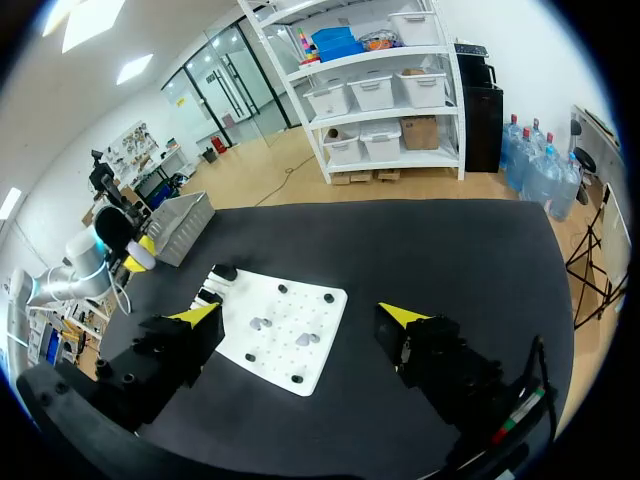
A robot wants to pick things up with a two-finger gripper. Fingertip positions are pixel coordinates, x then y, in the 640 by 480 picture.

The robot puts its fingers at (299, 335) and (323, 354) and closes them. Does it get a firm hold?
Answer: Yes

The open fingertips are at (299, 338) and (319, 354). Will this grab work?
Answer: Yes

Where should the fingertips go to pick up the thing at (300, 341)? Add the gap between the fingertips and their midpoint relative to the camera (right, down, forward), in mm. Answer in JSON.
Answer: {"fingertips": [[296, 332], [326, 356]], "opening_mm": 56, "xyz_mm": [5, 145, 249]}

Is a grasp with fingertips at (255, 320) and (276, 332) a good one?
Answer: Yes

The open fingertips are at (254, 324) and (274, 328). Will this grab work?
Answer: Yes

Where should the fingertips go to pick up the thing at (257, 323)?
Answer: [[248, 323], [280, 333]]

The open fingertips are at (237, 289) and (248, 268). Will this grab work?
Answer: No

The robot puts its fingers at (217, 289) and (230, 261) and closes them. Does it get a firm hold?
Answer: Yes

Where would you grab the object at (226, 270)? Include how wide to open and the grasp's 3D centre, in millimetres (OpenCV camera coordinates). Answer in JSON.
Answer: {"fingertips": [[221, 287], [234, 263]], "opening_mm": 56, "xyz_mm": [-155, 83, 390]}

